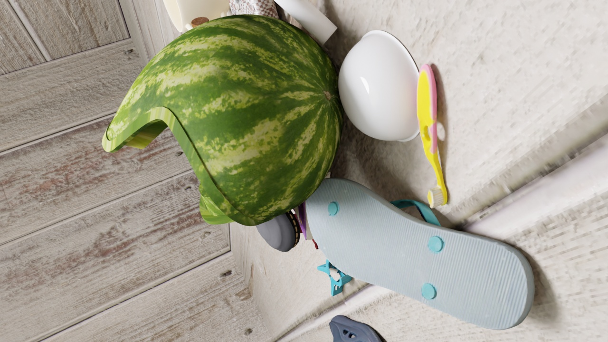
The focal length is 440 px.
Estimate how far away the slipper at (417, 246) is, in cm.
44.1
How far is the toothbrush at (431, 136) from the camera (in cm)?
37.6
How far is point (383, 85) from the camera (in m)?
0.394
